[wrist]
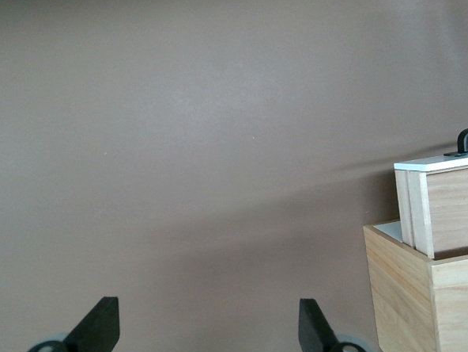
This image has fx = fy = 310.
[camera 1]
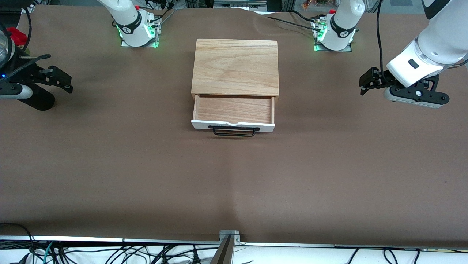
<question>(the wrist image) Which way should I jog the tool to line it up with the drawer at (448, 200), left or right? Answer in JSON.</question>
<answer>{"estimate": "right"}</answer>
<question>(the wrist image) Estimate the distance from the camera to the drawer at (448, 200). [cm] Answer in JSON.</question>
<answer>{"estimate_cm": 42.8}</answer>
